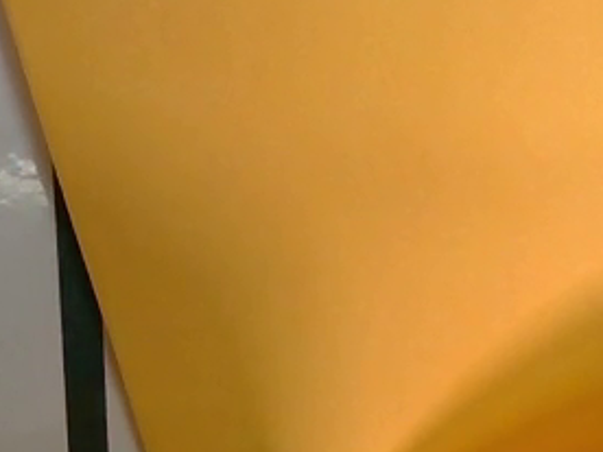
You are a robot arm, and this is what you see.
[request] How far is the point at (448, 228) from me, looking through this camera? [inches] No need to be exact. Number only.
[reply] 4
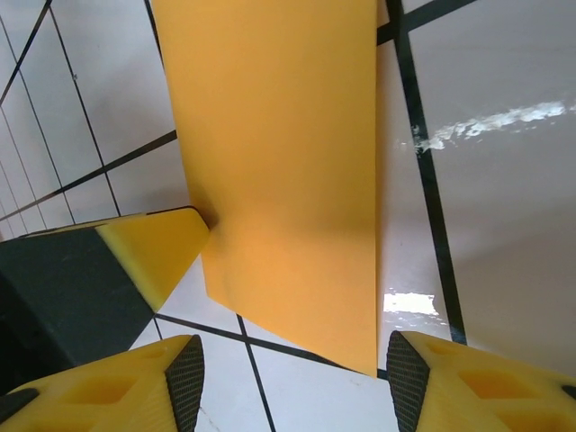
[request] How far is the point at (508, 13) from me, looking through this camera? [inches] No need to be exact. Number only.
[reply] 3
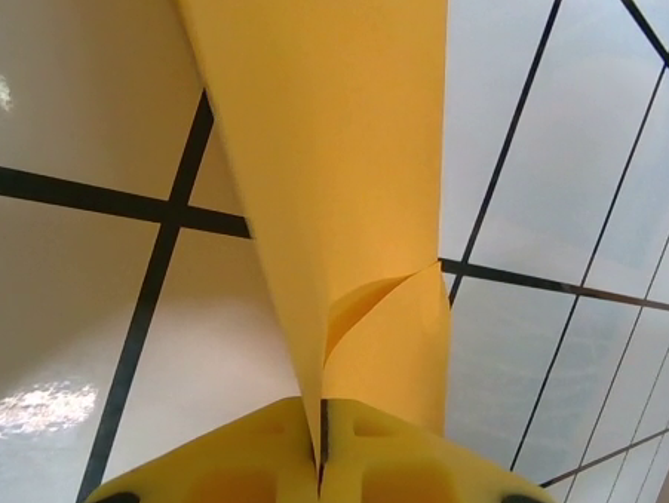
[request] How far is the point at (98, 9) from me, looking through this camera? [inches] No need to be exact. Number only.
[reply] 3
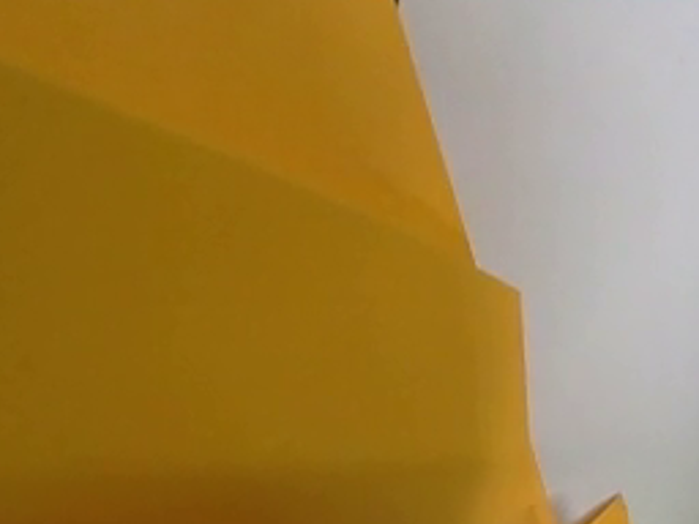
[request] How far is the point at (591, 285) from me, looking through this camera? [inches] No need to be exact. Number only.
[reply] 4
